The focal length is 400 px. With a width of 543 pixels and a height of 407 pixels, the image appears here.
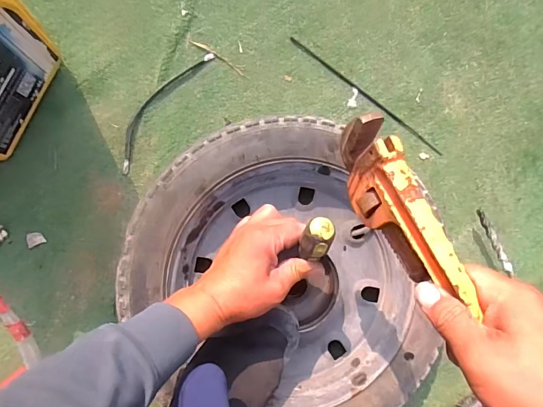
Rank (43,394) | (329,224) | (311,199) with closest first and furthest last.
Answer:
(43,394), (329,224), (311,199)

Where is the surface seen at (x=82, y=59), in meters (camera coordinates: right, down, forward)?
(-0.257, -0.195, 0.538)

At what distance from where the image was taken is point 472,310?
27.5 centimetres

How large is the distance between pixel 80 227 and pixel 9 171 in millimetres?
113

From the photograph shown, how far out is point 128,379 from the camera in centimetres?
31.0

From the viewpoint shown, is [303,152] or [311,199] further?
[311,199]

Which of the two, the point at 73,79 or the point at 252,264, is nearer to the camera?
the point at 252,264

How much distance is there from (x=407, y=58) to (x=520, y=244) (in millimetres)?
354

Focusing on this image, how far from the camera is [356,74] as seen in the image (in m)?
0.608

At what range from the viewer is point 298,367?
1.803ft

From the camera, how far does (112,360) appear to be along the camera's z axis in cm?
30.6

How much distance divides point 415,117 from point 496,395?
0.480 meters

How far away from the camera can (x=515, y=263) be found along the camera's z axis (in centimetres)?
65.0

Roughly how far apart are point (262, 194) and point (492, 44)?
460 mm

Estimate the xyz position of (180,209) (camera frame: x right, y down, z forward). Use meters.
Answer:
(-0.112, 0.007, 0.486)

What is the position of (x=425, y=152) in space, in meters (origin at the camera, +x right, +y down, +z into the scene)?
(0.244, -0.081, 0.630)

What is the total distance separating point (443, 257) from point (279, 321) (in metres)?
0.247

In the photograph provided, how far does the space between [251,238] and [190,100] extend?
10.29 inches

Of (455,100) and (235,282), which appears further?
(455,100)

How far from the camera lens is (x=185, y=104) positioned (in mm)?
564

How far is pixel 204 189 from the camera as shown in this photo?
49.1 centimetres

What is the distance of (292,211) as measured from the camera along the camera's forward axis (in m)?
0.563

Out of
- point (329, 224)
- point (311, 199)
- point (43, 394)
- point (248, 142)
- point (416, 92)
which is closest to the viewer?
point (43, 394)
